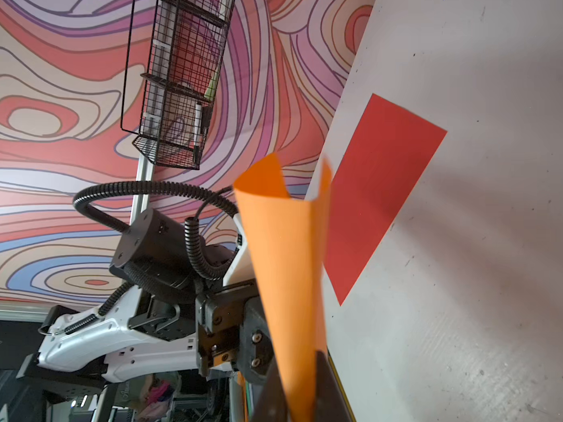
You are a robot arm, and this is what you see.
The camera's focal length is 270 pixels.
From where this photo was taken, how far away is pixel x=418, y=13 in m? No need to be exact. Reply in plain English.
Pixel x=418, y=13 has a depth from the camera of 0.41 metres.
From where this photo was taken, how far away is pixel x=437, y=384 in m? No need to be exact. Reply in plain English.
Pixel x=437, y=384 has a depth from the camera of 0.27 metres.
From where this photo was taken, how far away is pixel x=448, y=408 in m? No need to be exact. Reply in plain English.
Pixel x=448, y=408 has a depth from the camera of 0.25 metres.
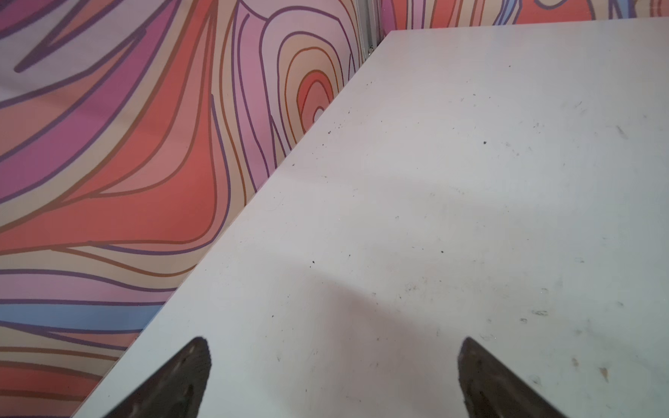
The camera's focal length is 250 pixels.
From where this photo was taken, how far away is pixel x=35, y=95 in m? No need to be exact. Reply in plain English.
Pixel x=35, y=95 has a depth from the camera of 0.17 metres.
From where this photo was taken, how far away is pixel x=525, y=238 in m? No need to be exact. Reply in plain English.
Pixel x=525, y=238 has a depth from the camera of 0.19 metres.
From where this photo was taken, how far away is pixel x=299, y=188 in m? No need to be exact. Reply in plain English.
Pixel x=299, y=188 has a depth from the camera of 0.28 metres.
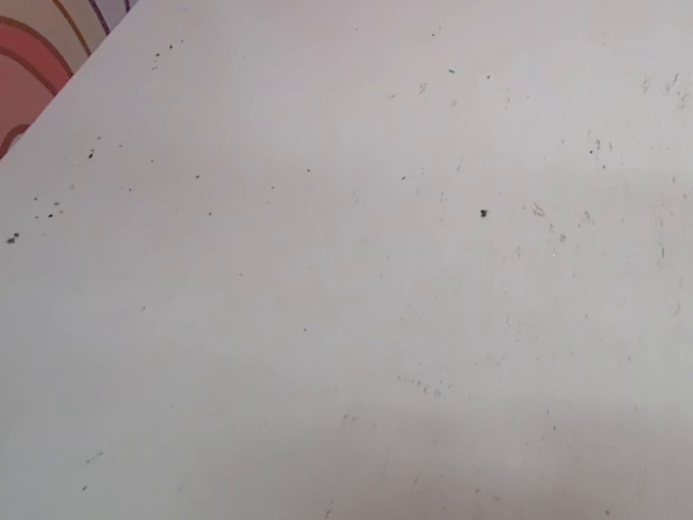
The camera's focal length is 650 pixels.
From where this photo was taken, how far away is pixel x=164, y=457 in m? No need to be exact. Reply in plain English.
Pixel x=164, y=457 has a depth from the camera of 0.21 metres.
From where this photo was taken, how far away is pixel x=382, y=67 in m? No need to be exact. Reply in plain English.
Pixel x=382, y=67 has a depth from the camera of 0.29 metres.
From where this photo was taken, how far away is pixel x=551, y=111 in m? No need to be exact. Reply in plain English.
Pixel x=551, y=111 has a depth from the camera of 0.25 metres.
